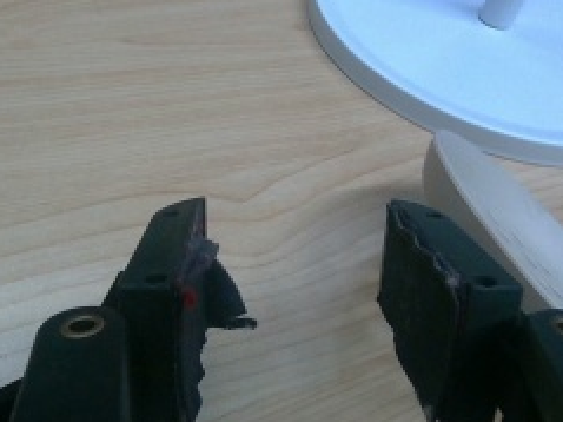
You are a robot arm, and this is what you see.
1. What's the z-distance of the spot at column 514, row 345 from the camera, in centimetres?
7.5 cm
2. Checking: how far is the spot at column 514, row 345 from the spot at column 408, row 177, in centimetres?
15.2 cm
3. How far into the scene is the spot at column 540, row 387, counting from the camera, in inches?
2.6 in
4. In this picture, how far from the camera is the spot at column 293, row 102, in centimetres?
24.0 cm
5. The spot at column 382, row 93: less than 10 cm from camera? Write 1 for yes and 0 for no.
0
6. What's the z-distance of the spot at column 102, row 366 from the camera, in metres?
0.062 m
